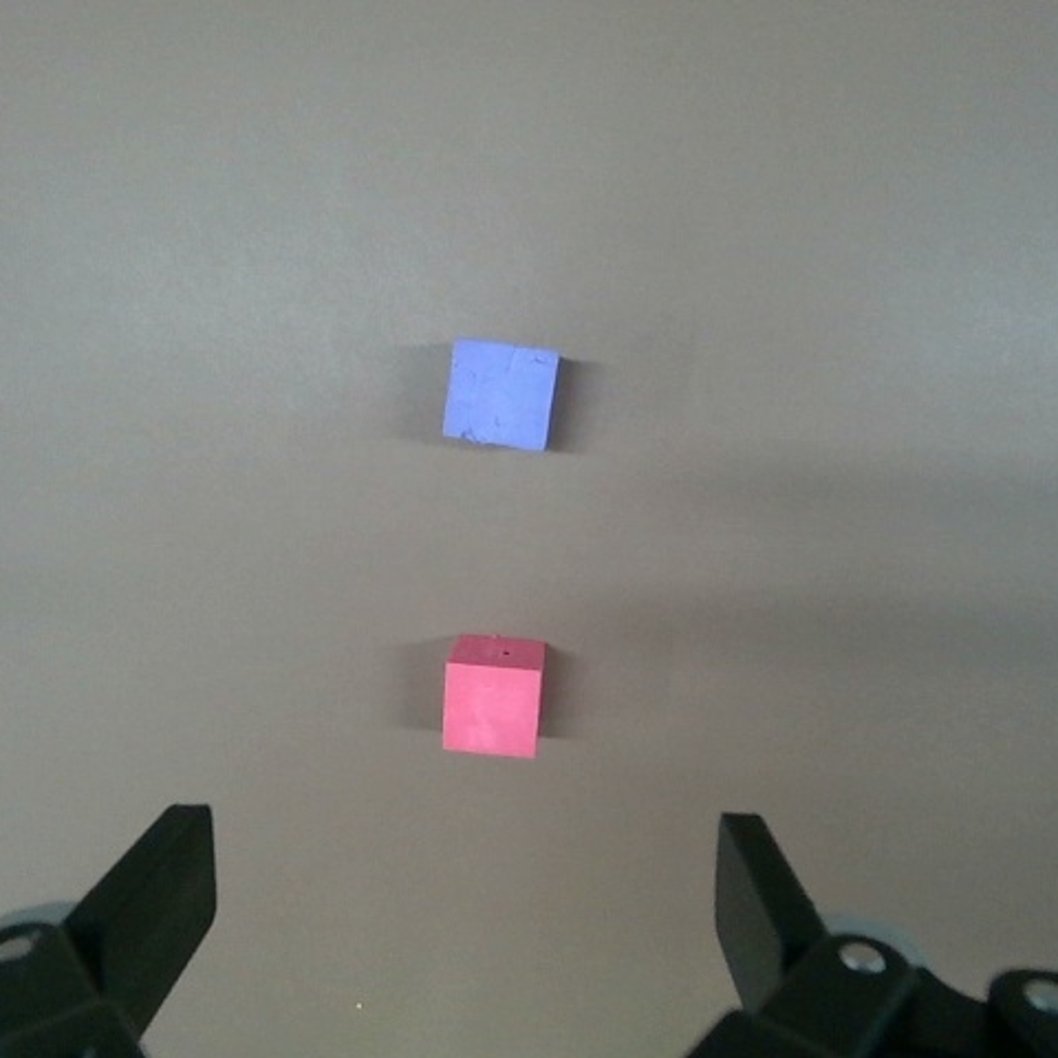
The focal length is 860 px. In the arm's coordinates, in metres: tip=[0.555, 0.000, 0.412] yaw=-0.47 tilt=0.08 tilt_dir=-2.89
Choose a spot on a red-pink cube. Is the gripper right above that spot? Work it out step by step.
Red-pink cube: at (494, 697)
Going straight down, the gripper lands at: (542, 544)
Error right in the image ≈ -0.030 m
Error up in the image ≈ -0.089 m
Image right, in the arm's axes = (cos(yaw), sin(yaw)) = (cos(-0.47), sin(-0.47)) = (0.892, -0.453)
Image up, in the arm's axes = (-sin(yaw), cos(yaw)) = (0.453, 0.892)
Move = error right × image right + error up × image up = -0.030 × (0.892, -0.453) + (-0.089) × (0.453, 0.892) = (-0.067, -0.066) m
Goal = tip + move = (0.555, 0.000) + (-0.067, -0.066) = (0.488, -0.066) m
Distance to move = √((-0.067)² + (-0.066)²) = 0.094 m
Lined up (within 0.02 m)? 0.094 ≥ 0.02, so no
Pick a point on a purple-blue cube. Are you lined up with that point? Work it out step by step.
Purple-blue cube: at (503, 395)
Going straight down, the gripper lands at: (542, 544)
Error right in the image ≈ -0.019 m
Error up in the image ≈ 0.098 m
Image right, in the arm's axes = (cos(yaw), sin(yaw)) = (cos(-0.47), sin(-0.47)) = (0.892, -0.453)
Image up, in the arm's axes = (-sin(yaw), cos(yaw)) = (0.453, 0.892)
Move = error right × image right + error up × image up = -0.019 × (0.892, -0.453) + 0.098 × (0.453, 0.892) = (0.027, 0.096) m
Goal = tip + move = (0.555, 0.000) + (0.027, 0.096) = (0.582, 0.096) m
Distance to move = √(0.027² + 0.096²) = 0.100 m
Lined up (within 0.02 m)? 0.100 ≥ 0.02, so no
